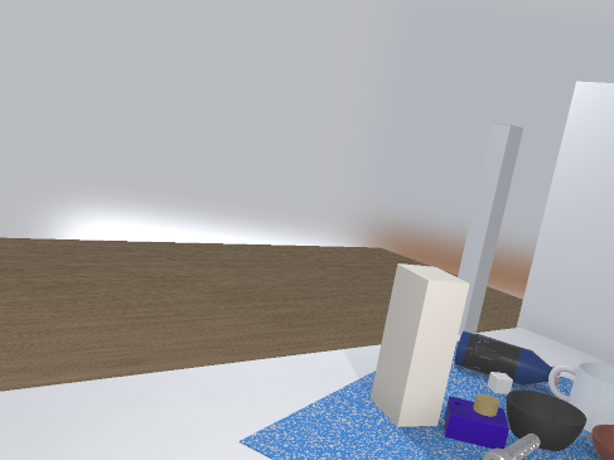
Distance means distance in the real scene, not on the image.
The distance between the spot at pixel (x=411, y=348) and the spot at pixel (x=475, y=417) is 4.7 in.
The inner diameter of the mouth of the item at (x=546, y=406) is 3.7 in.
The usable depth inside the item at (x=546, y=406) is 1.4 in.
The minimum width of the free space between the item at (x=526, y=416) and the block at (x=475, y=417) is 0.2 in.
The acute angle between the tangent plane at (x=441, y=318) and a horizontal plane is 90°.
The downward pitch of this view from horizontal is 9°.
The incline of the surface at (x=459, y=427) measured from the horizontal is 90°.
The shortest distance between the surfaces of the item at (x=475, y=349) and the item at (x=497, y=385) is 0.7 in.
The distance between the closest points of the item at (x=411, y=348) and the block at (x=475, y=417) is 0.4 in.
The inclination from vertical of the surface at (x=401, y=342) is 0°.
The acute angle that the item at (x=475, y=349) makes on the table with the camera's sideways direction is 25°.
